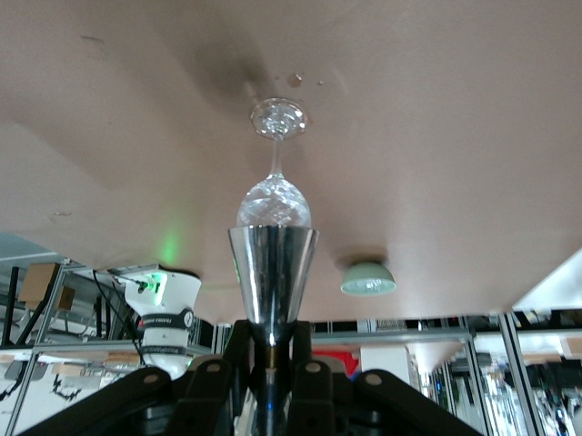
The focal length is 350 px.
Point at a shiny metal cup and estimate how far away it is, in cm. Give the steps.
Location: (274, 254)
Endpoints: (273, 226), (273, 346)
Size in pixels = 346 − 226 = 120 px
Actual size ≈ 4.8 cm
Depth = focal length × actual size ÷ size in pixels = 350 × 4.8 ÷ 120 = 14.0 cm
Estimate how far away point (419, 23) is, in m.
0.319
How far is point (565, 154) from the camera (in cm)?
48.6
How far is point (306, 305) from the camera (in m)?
1.275
